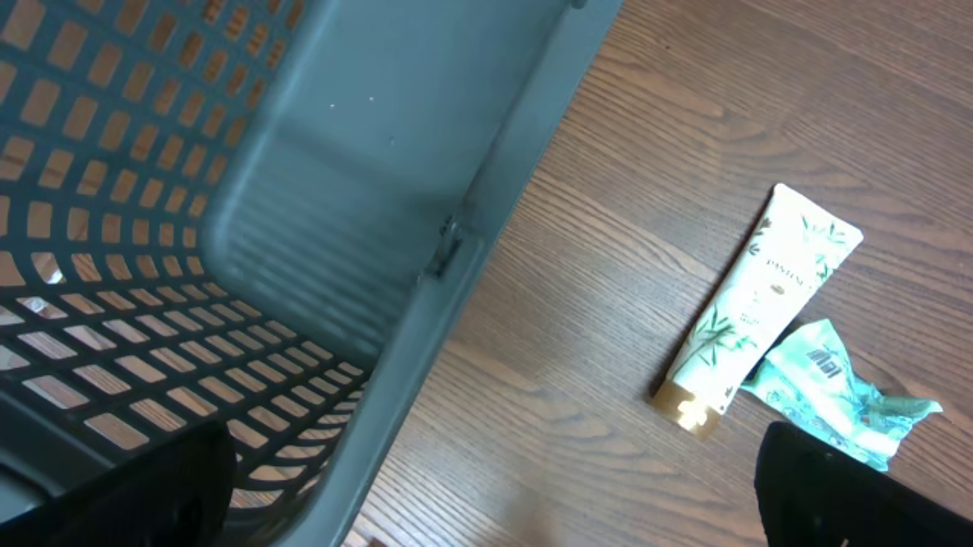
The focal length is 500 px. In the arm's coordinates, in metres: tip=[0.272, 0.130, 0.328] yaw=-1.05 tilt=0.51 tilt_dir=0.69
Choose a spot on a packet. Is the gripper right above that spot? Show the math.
Packet: at (806, 382)
Spot straight below the gripper: (524, 333)
Gap right in the image ≈ 0.218 m
Gap up in the image ≈ -0.033 m
Image right, in the arm's axes = (cos(yaw), sin(yaw)) = (cos(-1.05), sin(-1.05)) = (0.498, -0.867)
Image up, in the arm's axes = (-sin(yaw), cos(yaw)) = (0.867, 0.498)
Move = gap right · image right + gap up · image up = 0.218 · (0.498, -0.867) + (-0.033) · (0.867, 0.498) = (0.080, -0.205) m
Target = tip + move = (0.272, 0.130) + (0.080, -0.205) = (0.352, -0.075) m
Length of the move = √(0.080² + (-0.205)²) = 0.220 m
Lined up (within 0.02 m)? 0.220 ≥ 0.02, so no
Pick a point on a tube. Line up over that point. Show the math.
Tube: at (801, 242)
Spot straight below the gripper: (524, 333)
Gap right in the image ≈ 0.220 m
Gap up in the image ≈ 0.077 m
Image right, in the arm's axes = (cos(yaw), sin(yaw)) = (cos(-1.05), sin(-1.05)) = (0.498, -0.867)
Image up, in the arm's axes = (-sin(yaw), cos(yaw)) = (0.867, 0.498)
Move = gap right · image right + gap up · image up = 0.220 · (0.498, -0.867) + 0.077 · (0.867, 0.498) = (0.176, -0.152) m
Target = tip + move = (0.272, 0.130) + (0.176, -0.152) = (0.448, -0.022) m
Length of the move = √(0.176² + (-0.152)²) = 0.233 m
Already lined up (within 0.02 m)? 0.233 ≥ 0.02, so no
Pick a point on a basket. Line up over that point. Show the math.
Basket: at (271, 152)
Spot straight below the gripper: (524, 333)
Gap right in the image ≈ -0.240 m
Gap up in the image ≈ 0.165 m
Image right, in the arm's axes = (cos(yaw), sin(yaw)) = (cos(-1.05), sin(-1.05)) = (0.498, -0.867)
Image up, in the arm's axes = (-sin(yaw), cos(yaw)) = (0.867, 0.498)
Move = gap right · image right + gap up · image up = -0.240 · (0.498, -0.867) + 0.165 · (0.867, 0.498) = (0.024, 0.290) m
Target = tip + move = (0.272, 0.130) + (0.024, 0.290) = (0.296, 0.420) m
Length of the move = √(0.024² + 0.290²) = 0.291 m
Already lined up (within 0.02 m)? 0.291 ≥ 0.02, so no
